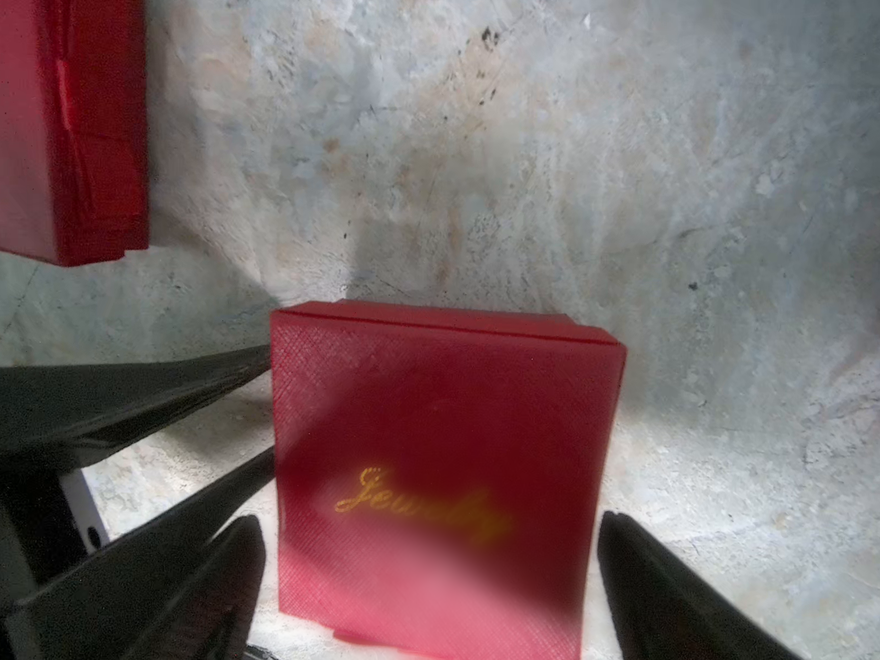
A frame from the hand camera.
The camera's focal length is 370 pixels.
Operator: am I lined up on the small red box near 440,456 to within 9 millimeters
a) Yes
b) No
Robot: b) No
